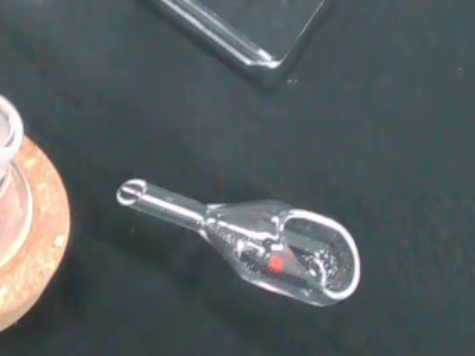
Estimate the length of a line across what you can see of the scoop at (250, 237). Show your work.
Real size ≈ 10.9 cm
Opposite edges: (118, 192), (359, 275)
Apparent size = √((359 - 118)² + (275 - 192)²) = 255 px
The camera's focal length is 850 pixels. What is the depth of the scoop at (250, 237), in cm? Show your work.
Distance from the camera = focal length · real size / apparent size = 850 · 10.9 / 255 = 36.3 cm
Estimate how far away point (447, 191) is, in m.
0.421
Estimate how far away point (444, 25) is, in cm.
46.8
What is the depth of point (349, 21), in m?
0.444
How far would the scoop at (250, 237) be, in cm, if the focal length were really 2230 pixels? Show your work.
Distance from the camera = focal length · real size / apparent size = 2230 · 10.9 / 255 = 95.3 cm
